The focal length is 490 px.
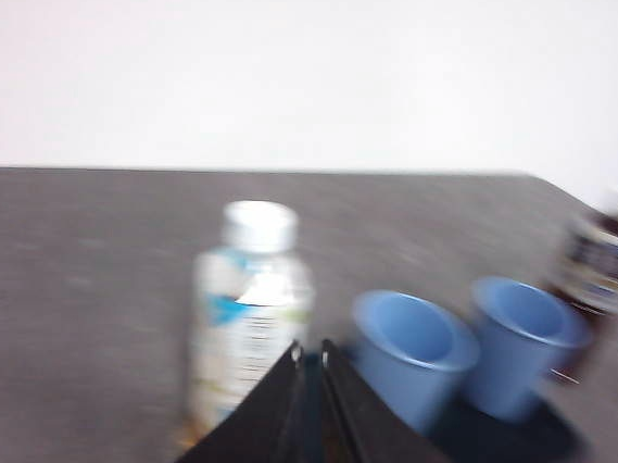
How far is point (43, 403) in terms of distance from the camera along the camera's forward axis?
0.381 m

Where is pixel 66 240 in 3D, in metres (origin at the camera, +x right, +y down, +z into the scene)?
(-0.272, 0.010, 0.559)

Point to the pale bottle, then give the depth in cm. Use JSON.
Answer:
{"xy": [248, 308], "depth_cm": 26.1}

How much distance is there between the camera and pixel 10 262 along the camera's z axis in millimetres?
508

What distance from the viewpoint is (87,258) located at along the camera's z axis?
1.778 ft

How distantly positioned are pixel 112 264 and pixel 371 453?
0.518m

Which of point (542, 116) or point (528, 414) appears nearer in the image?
point (528, 414)

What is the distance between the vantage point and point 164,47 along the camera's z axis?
68.4 centimetres

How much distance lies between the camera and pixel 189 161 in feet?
2.589

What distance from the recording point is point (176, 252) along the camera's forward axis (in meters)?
0.586

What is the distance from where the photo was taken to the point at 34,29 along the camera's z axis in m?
0.612

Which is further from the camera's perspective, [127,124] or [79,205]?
[127,124]

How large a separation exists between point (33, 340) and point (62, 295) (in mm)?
63

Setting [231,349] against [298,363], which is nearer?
[298,363]

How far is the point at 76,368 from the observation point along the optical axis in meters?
0.415

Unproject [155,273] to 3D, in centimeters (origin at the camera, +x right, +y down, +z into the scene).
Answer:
(-16.8, 4.6, 54.4)

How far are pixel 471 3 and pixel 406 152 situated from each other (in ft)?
0.912

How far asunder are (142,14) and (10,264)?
360 mm
